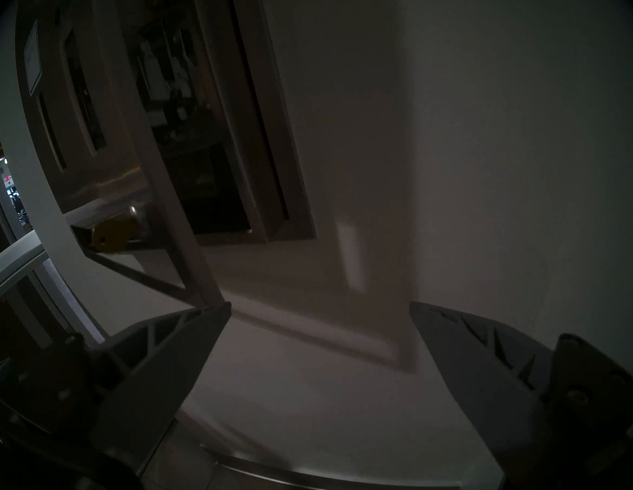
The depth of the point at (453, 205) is 22.7cm.
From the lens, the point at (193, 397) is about 62.2cm away.
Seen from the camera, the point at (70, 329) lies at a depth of 150.0cm.
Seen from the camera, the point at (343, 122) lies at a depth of 21.6cm.
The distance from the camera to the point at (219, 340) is 43.9cm.
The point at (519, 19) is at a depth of 14.0cm.
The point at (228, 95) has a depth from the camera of 18.4cm.
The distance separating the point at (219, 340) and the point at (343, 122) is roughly 39.6cm.
